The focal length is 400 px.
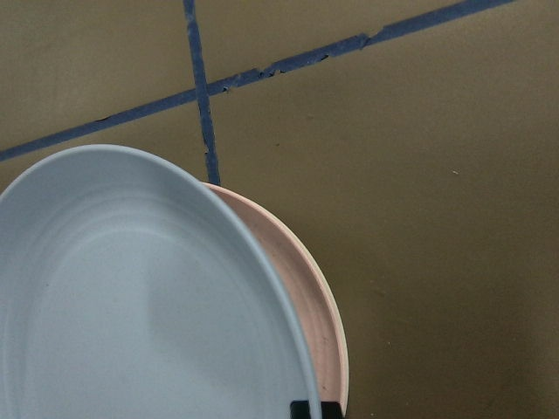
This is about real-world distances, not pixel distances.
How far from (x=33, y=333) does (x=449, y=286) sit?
241mm

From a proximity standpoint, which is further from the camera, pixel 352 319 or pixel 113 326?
pixel 352 319

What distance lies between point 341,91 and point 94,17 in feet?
0.77

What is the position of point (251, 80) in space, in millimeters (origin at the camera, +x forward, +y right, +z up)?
(296, -21, 93)

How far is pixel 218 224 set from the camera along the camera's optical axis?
0.584 feet

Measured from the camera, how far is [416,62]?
0.846 ft

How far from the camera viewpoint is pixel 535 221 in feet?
0.76

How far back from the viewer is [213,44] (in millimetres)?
308

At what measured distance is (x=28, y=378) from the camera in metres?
0.22

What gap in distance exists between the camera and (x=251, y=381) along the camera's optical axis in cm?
17.8

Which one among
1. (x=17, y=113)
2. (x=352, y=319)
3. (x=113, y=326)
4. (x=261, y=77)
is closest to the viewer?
(x=113, y=326)

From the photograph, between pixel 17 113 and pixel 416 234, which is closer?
pixel 416 234

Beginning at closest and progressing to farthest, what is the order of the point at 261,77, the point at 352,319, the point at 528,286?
1. the point at 528,286
2. the point at 352,319
3. the point at 261,77

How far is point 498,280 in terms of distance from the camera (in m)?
0.24

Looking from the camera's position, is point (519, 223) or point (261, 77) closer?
point (519, 223)

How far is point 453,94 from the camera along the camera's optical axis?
0.818ft

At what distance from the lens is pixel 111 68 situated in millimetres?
341

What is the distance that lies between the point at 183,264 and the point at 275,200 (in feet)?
0.35

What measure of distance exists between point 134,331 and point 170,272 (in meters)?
0.04

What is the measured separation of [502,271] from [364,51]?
163mm

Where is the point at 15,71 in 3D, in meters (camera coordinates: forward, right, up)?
(0.380, -0.251, 0.130)

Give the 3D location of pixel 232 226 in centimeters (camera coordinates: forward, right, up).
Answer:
(17.3, -2.1, -0.8)

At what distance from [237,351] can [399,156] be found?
15.6 cm
